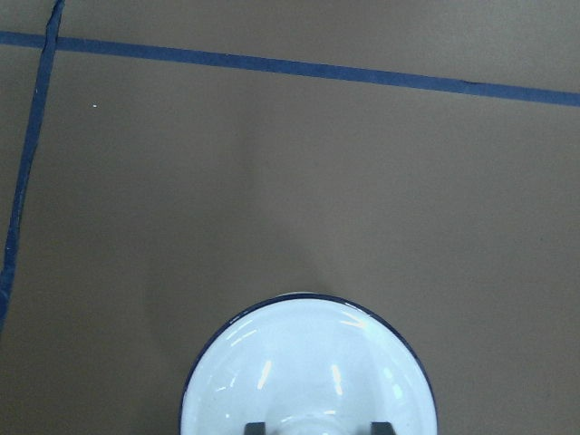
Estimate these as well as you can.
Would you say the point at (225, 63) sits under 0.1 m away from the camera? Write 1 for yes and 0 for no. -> 0
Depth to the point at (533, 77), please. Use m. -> Roughly 0.29 m.
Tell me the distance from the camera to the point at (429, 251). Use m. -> Roughly 0.28 m.
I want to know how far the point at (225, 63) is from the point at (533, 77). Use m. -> Roughly 0.22 m.
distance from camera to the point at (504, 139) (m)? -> Roughly 0.29 m.
